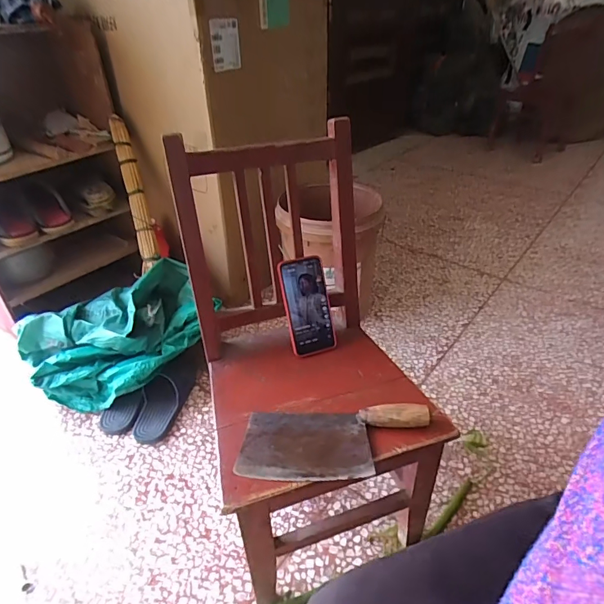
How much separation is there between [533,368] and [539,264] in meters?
0.60

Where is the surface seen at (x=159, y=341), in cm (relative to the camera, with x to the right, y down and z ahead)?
(-36.5, 10.3, 111.1)

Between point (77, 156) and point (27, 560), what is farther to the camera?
point (77, 156)

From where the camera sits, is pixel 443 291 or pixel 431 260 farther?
pixel 431 260

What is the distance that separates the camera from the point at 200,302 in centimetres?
70.6

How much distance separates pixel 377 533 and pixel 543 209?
1.76 metres

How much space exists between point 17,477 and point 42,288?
0.49m

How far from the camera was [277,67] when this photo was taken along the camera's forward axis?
1.08 metres

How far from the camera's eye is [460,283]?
4.990 ft

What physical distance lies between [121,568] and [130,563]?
1.5 centimetres

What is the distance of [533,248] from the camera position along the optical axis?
67.84 inches

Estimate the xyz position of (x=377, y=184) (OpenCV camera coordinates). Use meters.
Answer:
(0.413, -0.638, 2.372)

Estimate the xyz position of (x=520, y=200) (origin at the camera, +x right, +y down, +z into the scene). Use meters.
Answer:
(1.057, -0.489, 2.093)

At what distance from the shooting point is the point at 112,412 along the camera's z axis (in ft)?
3.35

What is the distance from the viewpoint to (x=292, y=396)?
0.67 meters

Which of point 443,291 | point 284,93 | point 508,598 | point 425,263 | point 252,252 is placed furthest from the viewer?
point 425,263

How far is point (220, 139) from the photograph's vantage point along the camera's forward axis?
44.17 inches

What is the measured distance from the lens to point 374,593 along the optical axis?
34.4cm

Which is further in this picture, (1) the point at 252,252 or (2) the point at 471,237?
(2) the point at 471,237

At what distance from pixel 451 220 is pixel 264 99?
1.14 m

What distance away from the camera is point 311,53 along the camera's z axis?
114.1 cm

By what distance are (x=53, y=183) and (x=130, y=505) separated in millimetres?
804

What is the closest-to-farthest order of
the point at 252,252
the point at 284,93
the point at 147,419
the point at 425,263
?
the point at 252,252 → the point at 147,419 → the point at 284,93 → the point at 425,263
